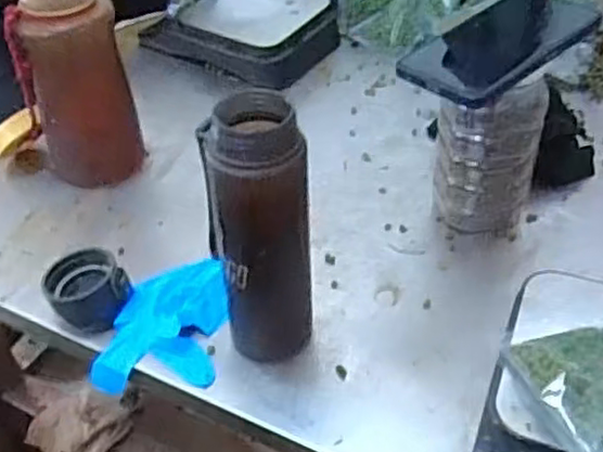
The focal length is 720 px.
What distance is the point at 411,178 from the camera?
0.69 meters

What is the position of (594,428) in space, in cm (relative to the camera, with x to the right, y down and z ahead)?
(16.4, 11.4, 40.7)

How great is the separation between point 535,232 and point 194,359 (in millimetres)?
312

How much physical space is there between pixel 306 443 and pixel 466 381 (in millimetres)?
123

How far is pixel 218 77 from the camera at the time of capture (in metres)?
0.84

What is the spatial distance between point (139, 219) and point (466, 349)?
0.32 m

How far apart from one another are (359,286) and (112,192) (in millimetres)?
268

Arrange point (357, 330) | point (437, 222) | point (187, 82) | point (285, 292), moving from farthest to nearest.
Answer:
point (187, 82) → point (437, 222) → point (357, 330) → point (285, 292)

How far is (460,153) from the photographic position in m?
0.59

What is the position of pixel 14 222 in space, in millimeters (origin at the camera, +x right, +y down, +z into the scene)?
(-266, -3, 668)

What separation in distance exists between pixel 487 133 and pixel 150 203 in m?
0.31

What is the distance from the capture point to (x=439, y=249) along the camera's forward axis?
0.62 m

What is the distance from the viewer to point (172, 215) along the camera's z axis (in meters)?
0.67

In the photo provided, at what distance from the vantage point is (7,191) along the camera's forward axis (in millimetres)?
712

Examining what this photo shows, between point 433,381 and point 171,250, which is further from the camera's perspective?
point 171,250

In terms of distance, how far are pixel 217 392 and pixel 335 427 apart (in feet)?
0.29

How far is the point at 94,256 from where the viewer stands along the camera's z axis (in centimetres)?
57.7

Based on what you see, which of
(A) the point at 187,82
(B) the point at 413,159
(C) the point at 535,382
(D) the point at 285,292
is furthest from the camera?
(A) the point at 187,82

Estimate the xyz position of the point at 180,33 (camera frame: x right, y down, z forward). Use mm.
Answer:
(-144, -229, 854)

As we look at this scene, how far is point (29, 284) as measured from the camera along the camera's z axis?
608 mm

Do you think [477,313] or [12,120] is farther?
[12,120]

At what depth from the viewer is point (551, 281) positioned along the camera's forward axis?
1.714 ft

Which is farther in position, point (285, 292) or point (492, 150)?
point (492, 150)
